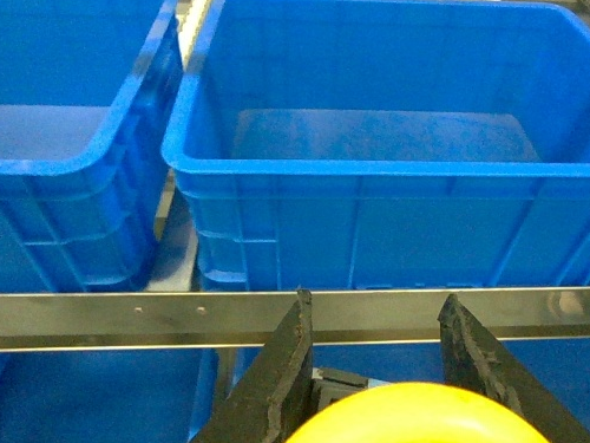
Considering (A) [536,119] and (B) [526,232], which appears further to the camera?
(A) [536,119]

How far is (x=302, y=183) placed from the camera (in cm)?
33.1

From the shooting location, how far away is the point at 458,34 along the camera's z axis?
0.565 m

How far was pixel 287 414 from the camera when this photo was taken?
0.075 m

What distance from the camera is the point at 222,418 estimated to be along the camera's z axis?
72mm

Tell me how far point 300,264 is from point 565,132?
369mm

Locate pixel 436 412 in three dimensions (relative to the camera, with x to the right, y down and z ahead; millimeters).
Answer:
(21, 29, 71)

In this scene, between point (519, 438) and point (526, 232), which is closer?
point (519, 438)

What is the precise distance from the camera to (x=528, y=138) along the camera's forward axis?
0.612 m

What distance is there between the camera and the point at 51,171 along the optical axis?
1.076 feet

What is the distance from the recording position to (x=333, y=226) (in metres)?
0.371

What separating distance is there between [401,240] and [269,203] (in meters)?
0.114

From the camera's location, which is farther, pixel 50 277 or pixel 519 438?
pixel 50 277

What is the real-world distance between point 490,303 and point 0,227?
1.376 ft

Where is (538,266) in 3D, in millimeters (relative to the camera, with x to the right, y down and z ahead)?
(223, 42, 417)

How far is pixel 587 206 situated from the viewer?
35.9 cm
